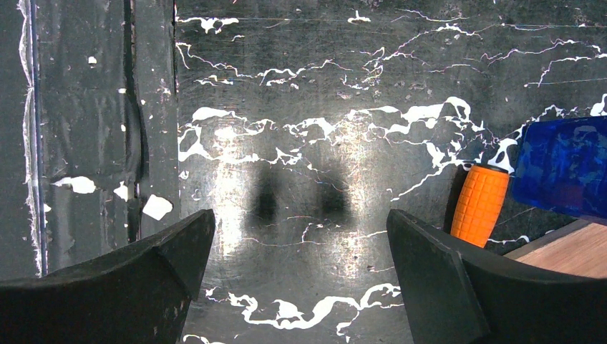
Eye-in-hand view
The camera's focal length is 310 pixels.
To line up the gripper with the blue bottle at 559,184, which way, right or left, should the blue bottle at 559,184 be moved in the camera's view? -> Left.
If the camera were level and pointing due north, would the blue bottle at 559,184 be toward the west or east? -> East.
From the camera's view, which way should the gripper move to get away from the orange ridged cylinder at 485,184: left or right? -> Left.
